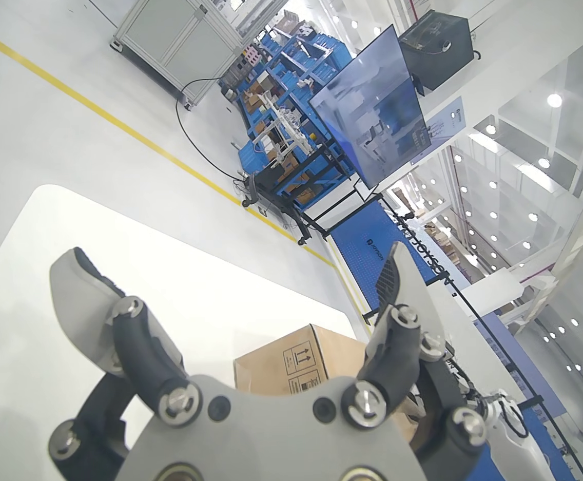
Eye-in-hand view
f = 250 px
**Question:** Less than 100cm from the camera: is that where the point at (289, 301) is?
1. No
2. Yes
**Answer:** 2. Yes

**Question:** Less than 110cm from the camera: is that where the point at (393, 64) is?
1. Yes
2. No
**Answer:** 2. No

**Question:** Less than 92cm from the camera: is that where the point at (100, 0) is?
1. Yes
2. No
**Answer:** 2. No

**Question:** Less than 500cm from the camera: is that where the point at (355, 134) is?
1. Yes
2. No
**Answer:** 1. Yes

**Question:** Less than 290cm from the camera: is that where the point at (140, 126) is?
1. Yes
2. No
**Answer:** 1. Yes

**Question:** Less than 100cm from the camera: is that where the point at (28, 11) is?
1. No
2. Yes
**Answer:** 1. No

